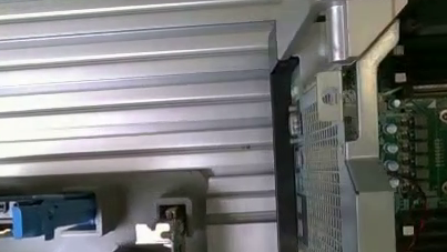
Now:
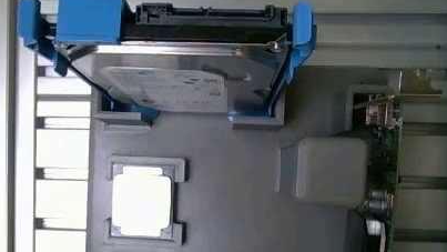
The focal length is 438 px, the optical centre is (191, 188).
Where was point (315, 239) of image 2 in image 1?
out of view
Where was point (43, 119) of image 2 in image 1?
out of view
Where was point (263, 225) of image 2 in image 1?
out of view
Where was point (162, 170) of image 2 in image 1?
out of view
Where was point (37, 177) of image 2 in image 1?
out of view
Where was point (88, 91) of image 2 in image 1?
out of view
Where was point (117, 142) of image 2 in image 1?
out of view
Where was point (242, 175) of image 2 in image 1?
out of view
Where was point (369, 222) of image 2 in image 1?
out of view
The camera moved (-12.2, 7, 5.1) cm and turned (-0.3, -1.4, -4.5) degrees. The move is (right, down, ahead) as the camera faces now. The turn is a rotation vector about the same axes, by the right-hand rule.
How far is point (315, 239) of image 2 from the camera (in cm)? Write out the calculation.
Match in image 1: out of view, so can't triangulate
Depth by eye ~ 31.8 cm
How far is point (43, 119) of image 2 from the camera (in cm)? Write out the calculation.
Match in image 1: out of view, so can't triangulate
Depth by eye ~ 34.3 cm
